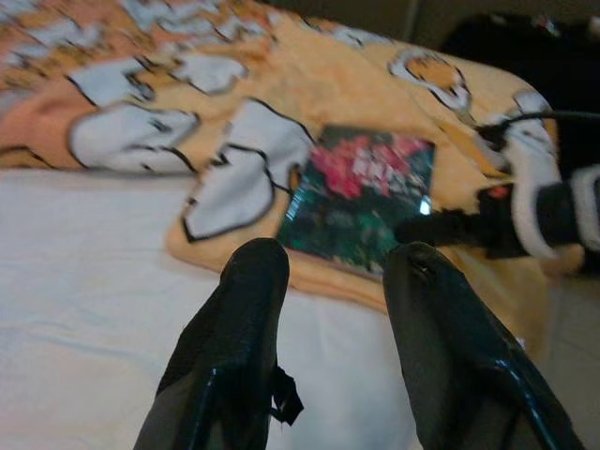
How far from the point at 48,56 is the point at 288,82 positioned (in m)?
0.45

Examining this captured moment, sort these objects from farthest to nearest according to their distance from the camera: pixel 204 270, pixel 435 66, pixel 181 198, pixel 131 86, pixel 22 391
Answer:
pixel 435 66
pixel 131 86
pixel 181 198
pixel 204 270
pixel 22 391

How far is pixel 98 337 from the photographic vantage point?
0.29 m

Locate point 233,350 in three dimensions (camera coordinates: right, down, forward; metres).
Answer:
(-0.011, 0.020, 0.061)

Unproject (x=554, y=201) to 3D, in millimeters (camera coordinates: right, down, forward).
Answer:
(168, -18, 253)

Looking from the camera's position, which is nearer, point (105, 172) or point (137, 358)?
point (137, 358)

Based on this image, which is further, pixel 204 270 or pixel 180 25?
pixel 180 25

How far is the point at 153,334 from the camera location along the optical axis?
29.3cm

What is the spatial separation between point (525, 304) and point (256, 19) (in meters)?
0.76

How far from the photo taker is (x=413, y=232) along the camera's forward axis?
337mm

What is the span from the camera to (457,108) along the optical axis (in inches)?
22.99

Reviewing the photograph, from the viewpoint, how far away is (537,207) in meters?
0.26

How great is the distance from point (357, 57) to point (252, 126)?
21.0cm

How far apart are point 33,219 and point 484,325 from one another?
42.4 cm

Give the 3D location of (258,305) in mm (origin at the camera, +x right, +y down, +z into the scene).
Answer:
(-8, 15, 72)

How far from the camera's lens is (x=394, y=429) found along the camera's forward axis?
28.4 centimetres

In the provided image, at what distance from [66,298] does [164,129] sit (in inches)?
8.27

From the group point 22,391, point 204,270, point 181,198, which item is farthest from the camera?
point 181,198

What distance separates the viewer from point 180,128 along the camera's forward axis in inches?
17.13

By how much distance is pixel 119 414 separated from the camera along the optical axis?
0.25 m

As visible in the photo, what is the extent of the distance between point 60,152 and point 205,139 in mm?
153

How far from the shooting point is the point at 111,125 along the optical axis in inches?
16.44

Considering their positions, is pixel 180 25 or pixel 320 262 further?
pixel 180 25
